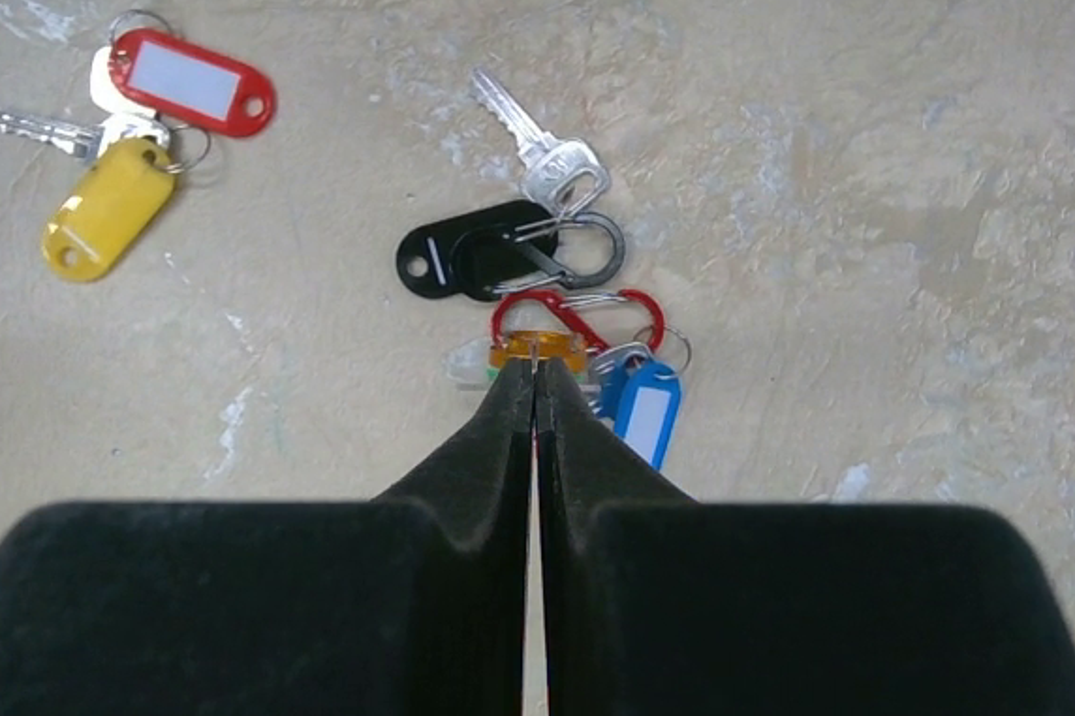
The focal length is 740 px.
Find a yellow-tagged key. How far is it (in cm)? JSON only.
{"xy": [124, 190], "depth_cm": 21.4}
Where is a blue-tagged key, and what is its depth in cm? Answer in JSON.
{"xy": [651, 399], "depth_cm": 21.6}
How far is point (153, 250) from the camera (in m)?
0.22
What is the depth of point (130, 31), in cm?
21.4
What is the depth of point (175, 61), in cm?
21.6
